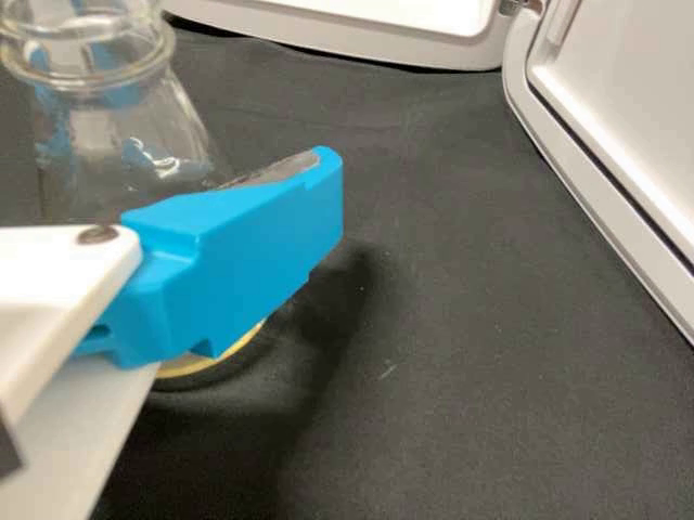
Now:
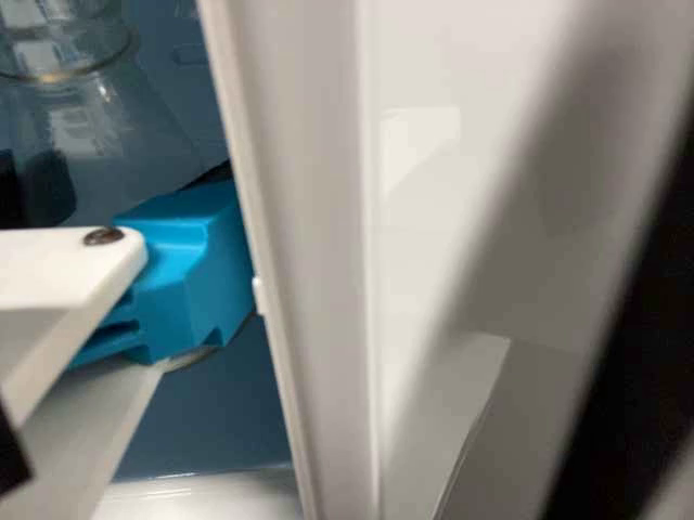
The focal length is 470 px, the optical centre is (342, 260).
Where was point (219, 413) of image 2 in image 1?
out of view
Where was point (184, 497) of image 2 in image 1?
out of view
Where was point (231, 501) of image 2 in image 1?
out of view
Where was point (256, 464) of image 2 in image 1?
out of view
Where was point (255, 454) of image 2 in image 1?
out of view
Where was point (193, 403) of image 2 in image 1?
out of view
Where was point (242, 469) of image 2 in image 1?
out of view
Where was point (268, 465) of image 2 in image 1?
out of view
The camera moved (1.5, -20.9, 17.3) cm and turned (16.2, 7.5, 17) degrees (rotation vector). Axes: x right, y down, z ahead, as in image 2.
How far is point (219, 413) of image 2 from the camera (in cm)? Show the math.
Same point in image 1: out of view, so can't triangulate
Depth ≈ 25.1 cm
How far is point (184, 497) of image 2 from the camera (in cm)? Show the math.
Same point in image 1: out of view, so can't triangulate
Depth ≈ 21.9 cm
